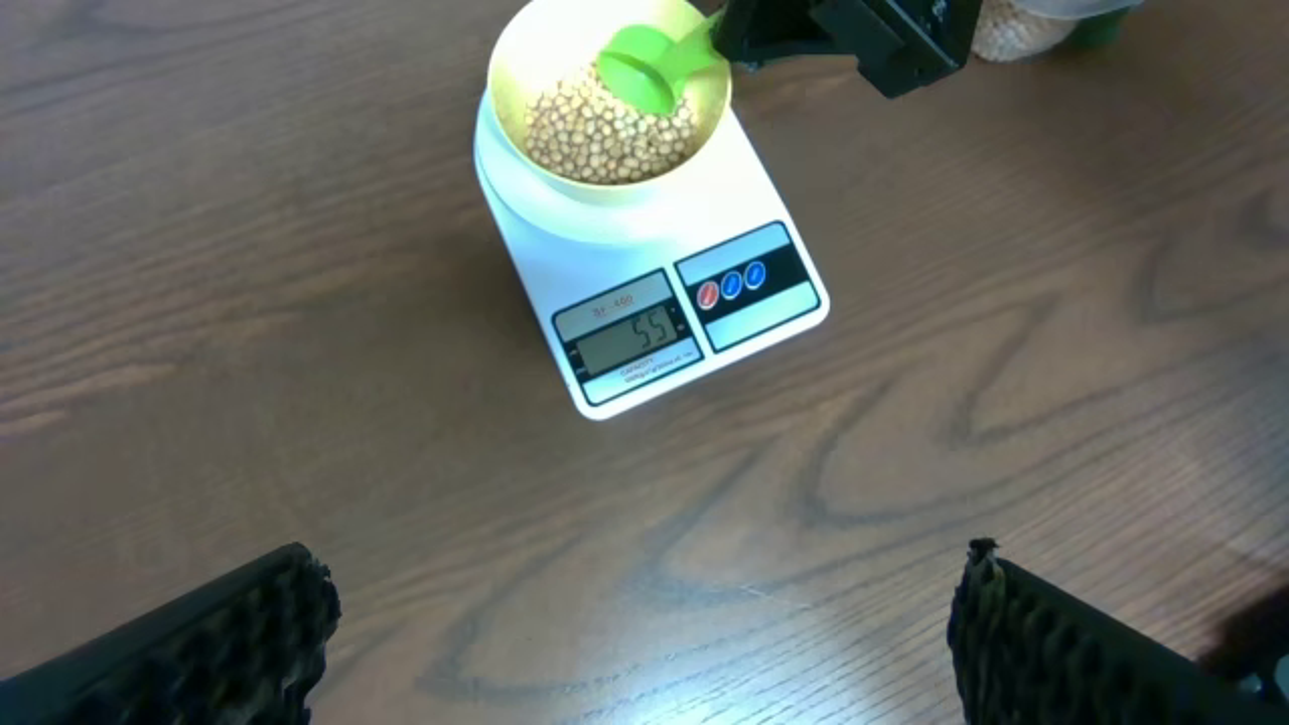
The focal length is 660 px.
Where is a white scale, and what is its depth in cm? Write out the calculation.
Location: (673, 282)
Endpoints: (517, 269), (759, 164)
Size in pixels = √((759 − 517)² + (269 − 164)²) = 264 px
Actual size ≈ 14.9 cm
Depth = focal length × actual size ÷ size in pixels = 660 × 14.9 ÷ 264 = 37.2 cm
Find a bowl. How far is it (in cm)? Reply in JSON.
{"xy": [556, 33], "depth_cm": 33.9}
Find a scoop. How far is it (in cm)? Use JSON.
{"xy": [647, 63], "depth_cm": 30.9}
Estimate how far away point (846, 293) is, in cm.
38.1
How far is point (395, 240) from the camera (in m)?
0.383
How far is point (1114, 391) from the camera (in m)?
0.369
